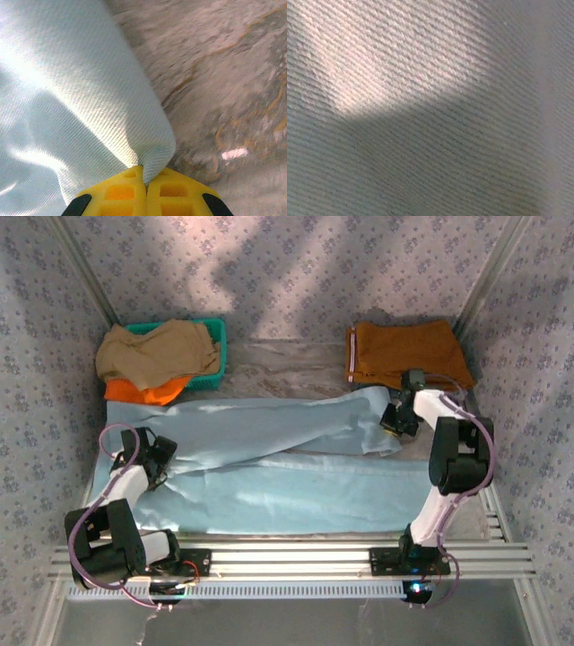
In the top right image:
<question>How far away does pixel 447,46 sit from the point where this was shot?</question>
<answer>97 millimeters</answer>
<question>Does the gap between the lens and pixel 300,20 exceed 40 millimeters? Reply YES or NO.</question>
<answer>YES</answer>
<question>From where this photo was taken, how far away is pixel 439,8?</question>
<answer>94 millimeters</answer>
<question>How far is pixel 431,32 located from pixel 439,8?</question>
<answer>6 millimeters</answer>
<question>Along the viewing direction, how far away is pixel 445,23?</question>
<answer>95 millimeters</answer>
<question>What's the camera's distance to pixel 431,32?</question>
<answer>95 millimeters</answer>
